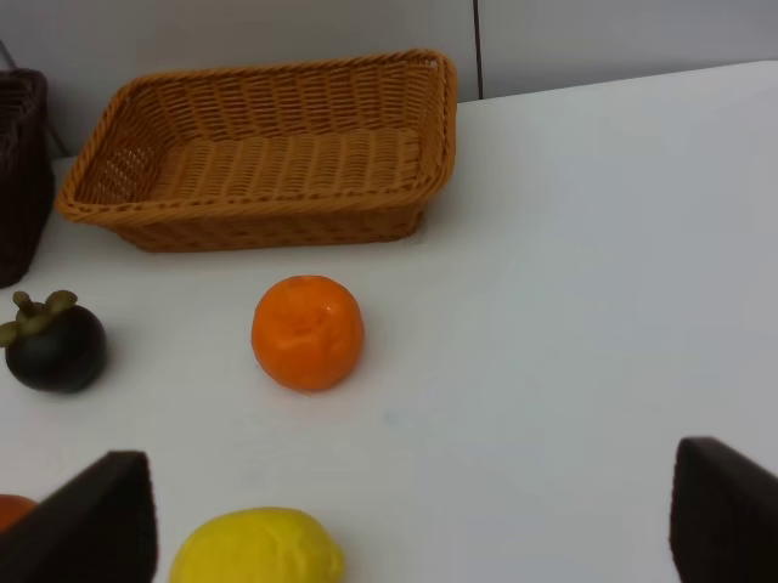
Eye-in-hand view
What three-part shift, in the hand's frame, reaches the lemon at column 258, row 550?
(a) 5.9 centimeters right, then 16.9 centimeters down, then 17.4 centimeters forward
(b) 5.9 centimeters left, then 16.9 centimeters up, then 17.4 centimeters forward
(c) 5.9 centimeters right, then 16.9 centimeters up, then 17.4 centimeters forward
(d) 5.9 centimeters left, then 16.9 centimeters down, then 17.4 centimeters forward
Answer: d
